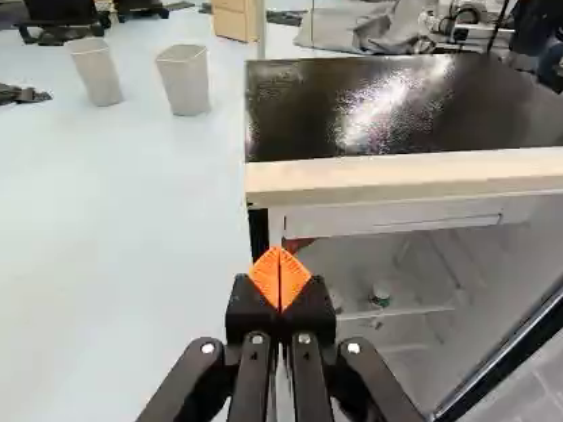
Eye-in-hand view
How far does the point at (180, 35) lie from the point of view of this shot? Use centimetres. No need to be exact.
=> 389 cm
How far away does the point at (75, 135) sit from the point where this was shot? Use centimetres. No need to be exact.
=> 206 cm
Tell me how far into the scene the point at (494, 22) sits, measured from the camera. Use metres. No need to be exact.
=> 2.06 m
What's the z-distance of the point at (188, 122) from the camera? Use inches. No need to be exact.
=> 86 in
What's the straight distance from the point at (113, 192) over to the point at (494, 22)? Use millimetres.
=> 2538 mm
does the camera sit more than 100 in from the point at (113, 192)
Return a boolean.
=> False
